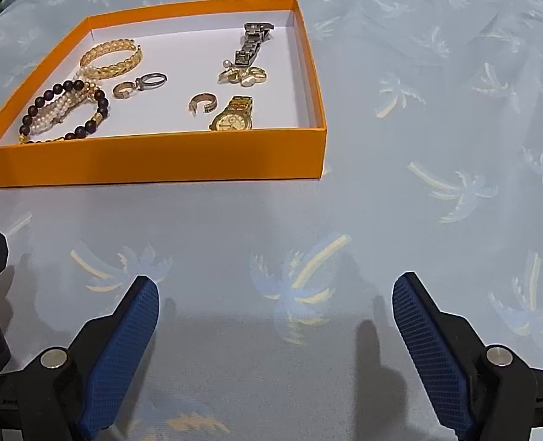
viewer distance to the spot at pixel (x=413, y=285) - 10.1 centimeters
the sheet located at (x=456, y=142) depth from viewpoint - 20.7 centimeters
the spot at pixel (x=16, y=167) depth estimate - 18.0 centimeters
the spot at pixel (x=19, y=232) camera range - 17.1 centimeters
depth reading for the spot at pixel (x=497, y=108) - 22.5 centimeters
